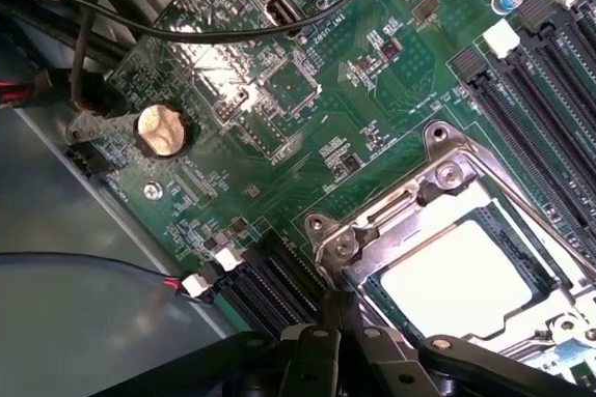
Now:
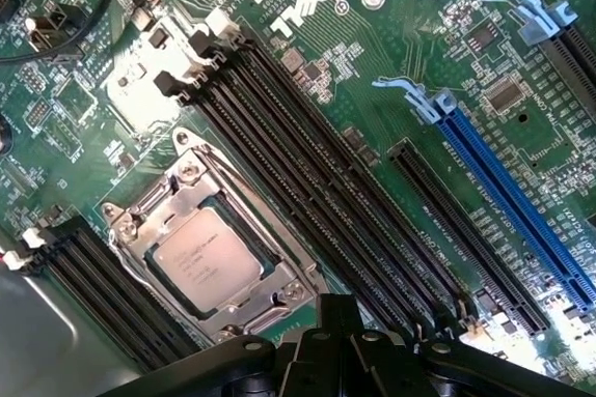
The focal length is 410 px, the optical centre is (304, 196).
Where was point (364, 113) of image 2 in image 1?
out of view
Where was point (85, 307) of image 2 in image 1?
hidden
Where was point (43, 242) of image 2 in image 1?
[237, 263]
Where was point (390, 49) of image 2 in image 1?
out of view
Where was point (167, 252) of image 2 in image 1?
[400, 275]
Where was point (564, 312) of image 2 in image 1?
out of view
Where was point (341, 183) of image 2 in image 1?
out of view
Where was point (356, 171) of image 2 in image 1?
out of view
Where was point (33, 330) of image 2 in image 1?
hidden
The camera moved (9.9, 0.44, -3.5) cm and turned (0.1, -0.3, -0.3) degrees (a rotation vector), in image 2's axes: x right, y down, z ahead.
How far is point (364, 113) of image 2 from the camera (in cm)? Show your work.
Same point in image 1: out of view, so can't triangulate
Depth by eye ≈ 15.5 cm
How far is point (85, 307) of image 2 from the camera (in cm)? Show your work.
Same point in image 1: hidden, so can't triangulate
Depth by eye ≈ 21.5 cm
